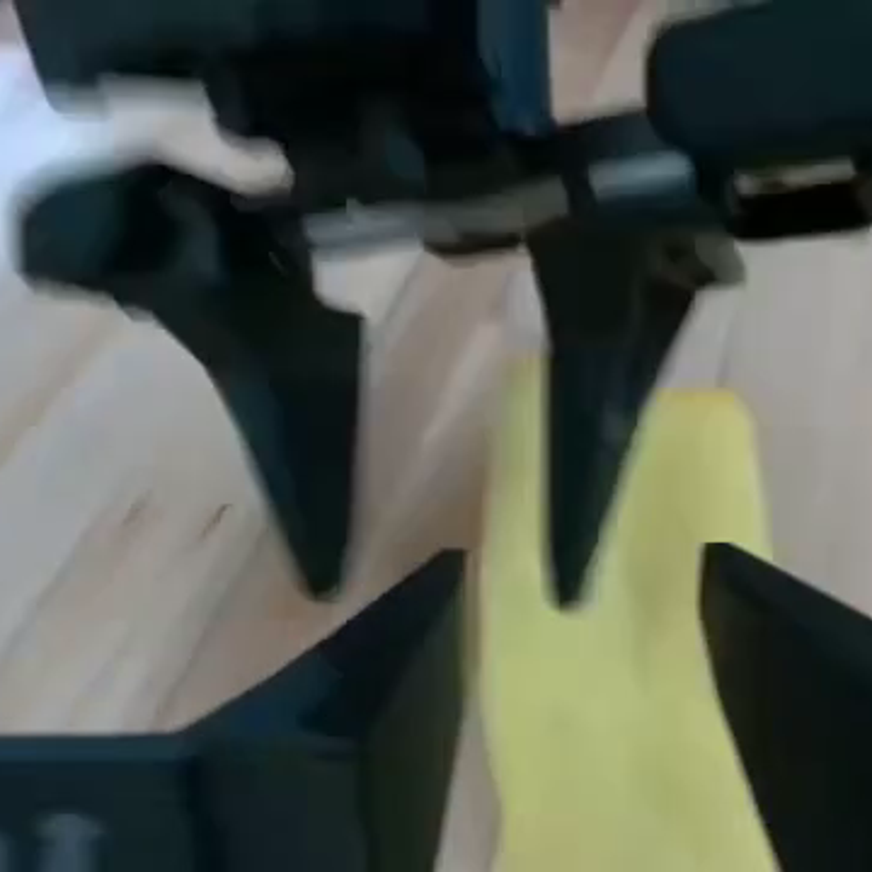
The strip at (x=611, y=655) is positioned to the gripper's right.
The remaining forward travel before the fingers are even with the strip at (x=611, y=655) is 9 cm.
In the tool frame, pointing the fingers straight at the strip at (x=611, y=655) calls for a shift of 2 cm right and 7 cm down.
